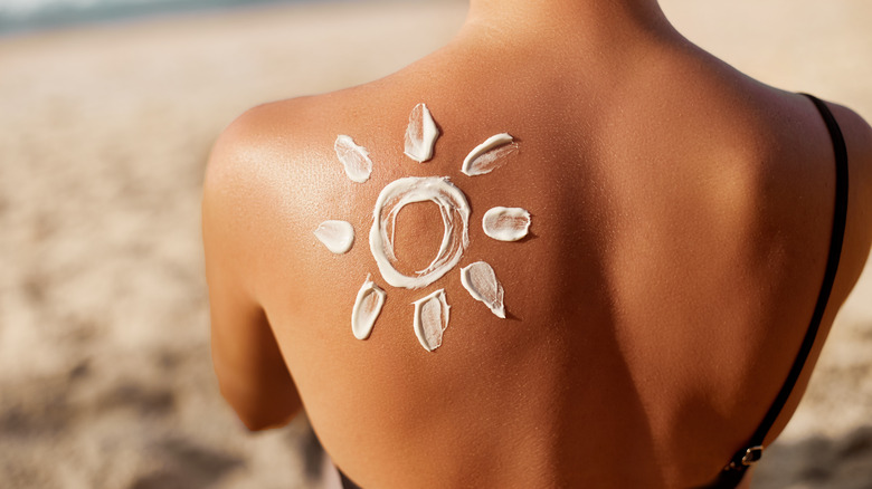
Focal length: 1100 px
### how far away is the black bikini strap from the camera in this shot
[1] 1054 millimetres
[2] 666 millimetres
[3] 266 millimetres
[4] 421 millimetres
2

### Tell me the distance between the sunscreen sun drawing near (451, 224) and the black bikini strap near (820, 308).
[1] 232 millimetres
[2] 462 millimetres
[3] 920 millimetres
1

### In the actual world, the circular cream ring near (449, 236) is how far from pixel (656, 98)?
[1] 42 millimetres
[2] 141 millimetres
[3] 77 millimetres
[4] 23 millimetres
2

### What is the depth value of the circular cream ring?
[1] 354 millimetres
[2] 632 millimetres
2

